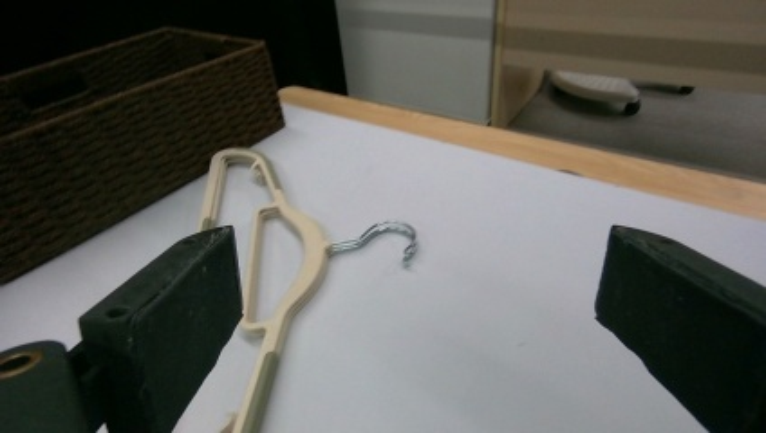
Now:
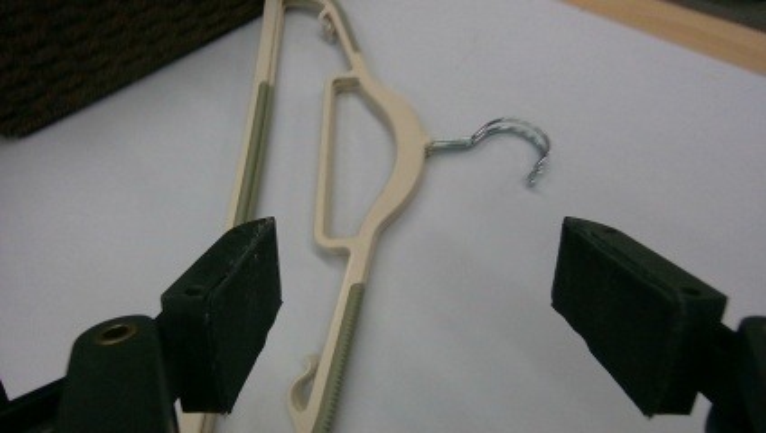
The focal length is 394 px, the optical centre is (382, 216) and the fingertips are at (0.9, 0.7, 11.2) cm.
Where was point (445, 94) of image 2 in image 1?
[343, 210]
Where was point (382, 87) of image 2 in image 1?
[295, 211]
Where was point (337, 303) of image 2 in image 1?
[254, 369]
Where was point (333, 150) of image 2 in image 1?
[258, 261]
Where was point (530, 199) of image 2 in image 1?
[407, 277]
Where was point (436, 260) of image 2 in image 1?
[334, 329]
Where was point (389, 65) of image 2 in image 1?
[303, 195]
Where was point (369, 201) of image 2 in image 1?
[284, 293]
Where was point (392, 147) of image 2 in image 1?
[302, 252]
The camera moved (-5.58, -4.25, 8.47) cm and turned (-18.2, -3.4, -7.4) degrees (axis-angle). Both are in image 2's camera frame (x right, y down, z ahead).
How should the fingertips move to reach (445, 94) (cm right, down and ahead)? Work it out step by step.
Match in image 1: (343, 210)
Lens distortion: small
Corrected for the turn = (343, 210) rotated by (18.2, 3.4, 7.4) degrees = (375, 77)
Disparity in x = 375 − 445 = -70 px
Pixels from centre = 375 − 382 = -7 px
Depth = (focal length × move right − pixels from centre × move ahead) / disparity = (394 × (-5.58) − (-7) × 8.47) / (-70) = (-2198.52 − (-59.29)) / (-70) = -2139.23 / (-70) = 30.6 cm
Right of the camera = (x − centre x) × depth / focal length = (445 − 382) × 30.6 / 394 = 4.9 cm
Down from the camera = (y − centre y) × depth / focal length = (94 − 216) × 30.6 / 394 = -9.5 cm
Offset = (right, down, depth) − fingertips = (4.9, -9.5, 30.6) − (0.9, 0.7, 11.2) = (4.0, -10.2, 19.4) cm
Is that point where the fingertips would close? no
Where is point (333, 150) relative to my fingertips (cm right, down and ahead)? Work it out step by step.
Match in image 1: (258, 261)
Lens distortion: small
Corrected for the turn = (258, 261) rotated by (18.2, 3.4, 7.4) degrees = (285, 120)
Disparity in x = 285 − 333 = -48 px
Pixels from centre = 285 − 382 = -97 px
Depth = (focal length × move right − pixels from centre × move ahead) / disparity = (394 × (-5.58) − (-97) × 8.47) / (-48) = (-2198.52 − (-821.59)) / (-48) = -1376.93 / (-48) = 28.7 cm
Right of the camera = (x − centre x) × depth / focal length = (333 − 382) × 28.7 / 394 = -3.6 cm
Down from the camera = (y − centre y) × depth / focal length = (150 − 216) × 28.7 / 394 = -4.8 cm
Offset = (right, down, depth) − fingertips = (-3.6, -4.8, 28.7) − (0.9, 0.7, 11.2) = (-4.5, -5.5, 17.5) cm
Is that point where the fingertips would close? no
